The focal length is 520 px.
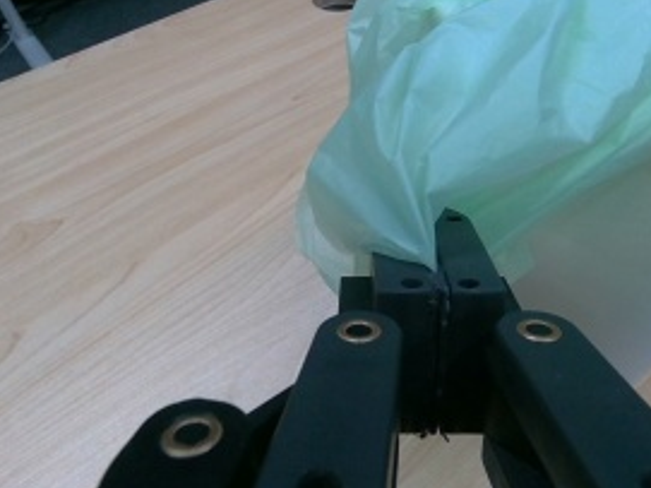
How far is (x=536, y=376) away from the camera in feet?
0.210

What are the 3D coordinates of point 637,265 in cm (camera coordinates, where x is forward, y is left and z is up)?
(14.3, -9.0, -0.6)

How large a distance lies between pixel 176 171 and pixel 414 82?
10.35 inches

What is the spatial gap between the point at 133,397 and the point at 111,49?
1.056 ft

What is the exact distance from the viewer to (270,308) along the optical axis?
0.269m

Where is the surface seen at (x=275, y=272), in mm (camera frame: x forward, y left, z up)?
(283, 26, -15)

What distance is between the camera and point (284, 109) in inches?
14.82

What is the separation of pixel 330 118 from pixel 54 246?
18.8 cm

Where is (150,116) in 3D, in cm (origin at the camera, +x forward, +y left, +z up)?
(38.4, 12.4, 9.1)

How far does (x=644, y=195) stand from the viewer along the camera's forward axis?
124 mm

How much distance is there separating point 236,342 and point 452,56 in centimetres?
18.8

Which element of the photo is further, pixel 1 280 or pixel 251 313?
pixel 1 280

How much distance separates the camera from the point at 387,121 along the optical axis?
0.105 metres

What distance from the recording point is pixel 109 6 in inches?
76.70

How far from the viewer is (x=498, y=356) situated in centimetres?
7.3

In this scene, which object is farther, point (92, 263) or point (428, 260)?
point (92, 263)

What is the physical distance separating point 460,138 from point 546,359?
0.051m

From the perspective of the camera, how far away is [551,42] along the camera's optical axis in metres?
0.102

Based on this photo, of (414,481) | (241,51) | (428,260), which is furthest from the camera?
(241,51)

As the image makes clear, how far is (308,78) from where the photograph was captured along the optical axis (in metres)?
0.399

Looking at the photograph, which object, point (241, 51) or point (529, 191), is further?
point (241, 51)

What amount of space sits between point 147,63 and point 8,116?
107mm

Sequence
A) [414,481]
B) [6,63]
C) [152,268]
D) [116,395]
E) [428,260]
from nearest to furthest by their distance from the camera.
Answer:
[428,260] → [414,481] → [116,395] → [152,268] → [6,63]
